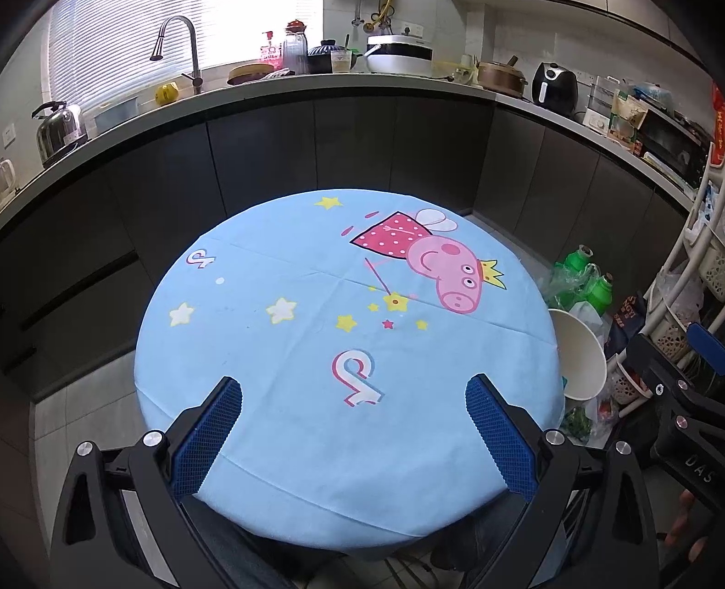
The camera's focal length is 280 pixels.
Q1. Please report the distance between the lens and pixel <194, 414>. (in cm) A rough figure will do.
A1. 8

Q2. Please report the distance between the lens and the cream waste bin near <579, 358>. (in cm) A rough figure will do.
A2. 44

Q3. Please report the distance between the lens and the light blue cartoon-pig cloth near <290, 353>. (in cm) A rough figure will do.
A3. 28

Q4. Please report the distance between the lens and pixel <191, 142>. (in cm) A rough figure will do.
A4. 60

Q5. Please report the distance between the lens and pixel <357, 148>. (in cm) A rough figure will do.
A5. 94

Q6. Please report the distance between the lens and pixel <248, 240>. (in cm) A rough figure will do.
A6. 42

